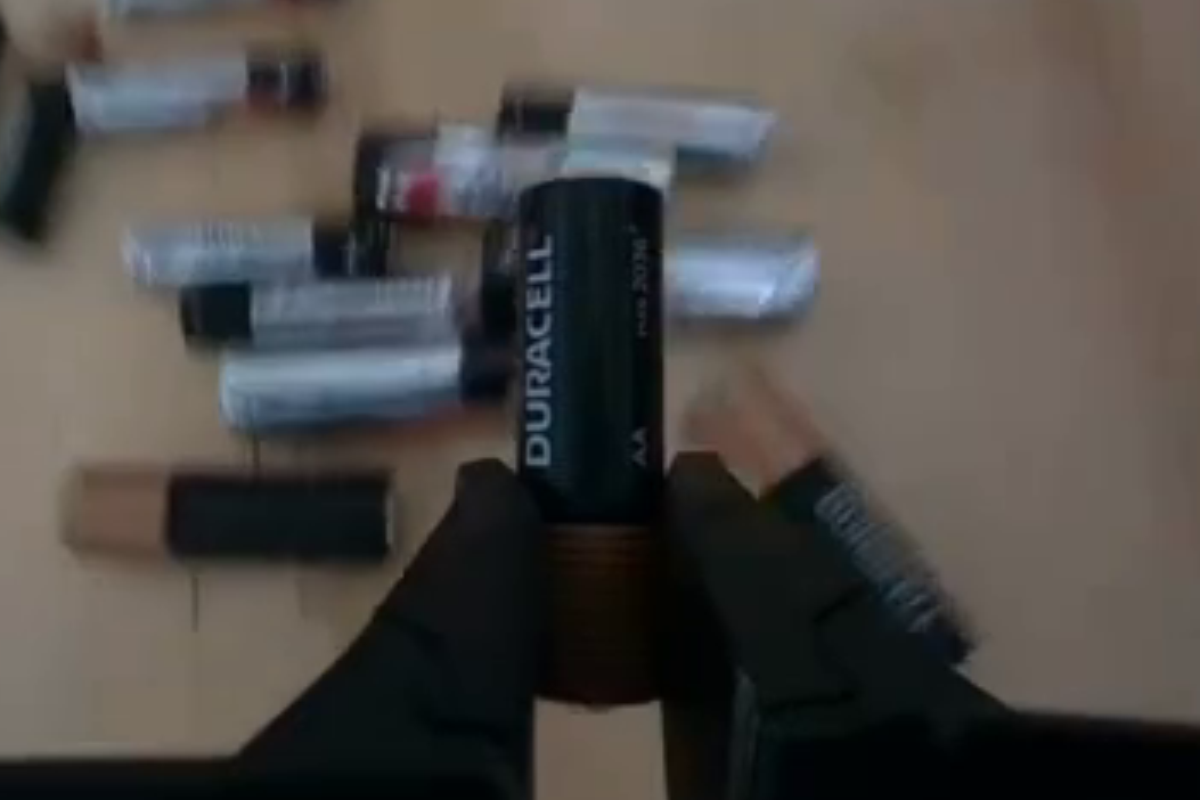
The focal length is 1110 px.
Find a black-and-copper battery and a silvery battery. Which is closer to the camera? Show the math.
Black-and-copper battery: pixel (145, 511), depth ~ 16.4 cm
Silvery battery: pixel (138, 97), depth ~ 18.9 cm
Compare the depths: 16.4 < 18.9
Closer to the camera: black-and-copper battery
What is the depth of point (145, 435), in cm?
17.7
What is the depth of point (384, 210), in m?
0.175
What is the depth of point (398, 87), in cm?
19.1
